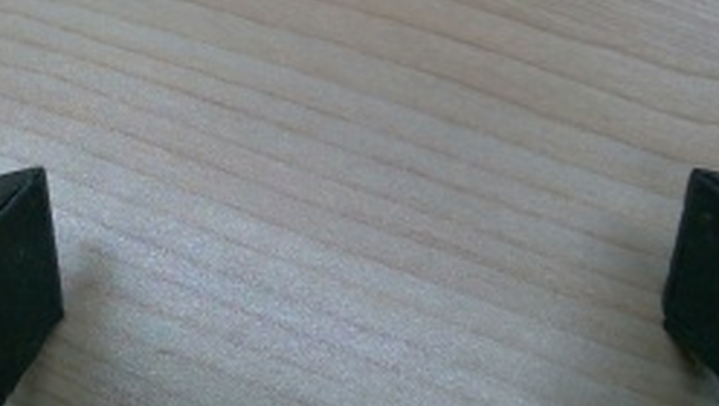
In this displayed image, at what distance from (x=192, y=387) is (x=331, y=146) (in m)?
0.043

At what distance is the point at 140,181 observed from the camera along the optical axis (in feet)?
0.332

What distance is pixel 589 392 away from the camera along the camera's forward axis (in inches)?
3.72

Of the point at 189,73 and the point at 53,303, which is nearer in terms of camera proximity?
the point at 53,303

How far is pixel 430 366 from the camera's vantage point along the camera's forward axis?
0.308ft

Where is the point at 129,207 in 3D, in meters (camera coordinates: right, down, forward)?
(-0.037, 0.001, 0.100)

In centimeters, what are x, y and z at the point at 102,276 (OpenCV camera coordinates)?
(-3.9, 1.1, 9.5)

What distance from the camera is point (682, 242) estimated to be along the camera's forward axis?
0.280 ft

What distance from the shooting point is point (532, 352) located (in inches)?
3.77

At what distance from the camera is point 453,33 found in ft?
0.383

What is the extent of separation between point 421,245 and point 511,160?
2.2 cm

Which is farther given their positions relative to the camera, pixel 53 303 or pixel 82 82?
pixel 82 82

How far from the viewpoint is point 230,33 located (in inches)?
4.47

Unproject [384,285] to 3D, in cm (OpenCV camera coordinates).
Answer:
(0.4, 1.2, 9.8)

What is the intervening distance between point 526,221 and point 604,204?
1.4cm

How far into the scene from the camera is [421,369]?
0.094 m

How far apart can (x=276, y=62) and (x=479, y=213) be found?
1.74 inches

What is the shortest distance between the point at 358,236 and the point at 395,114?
2.3cm

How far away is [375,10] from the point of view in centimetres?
11.8
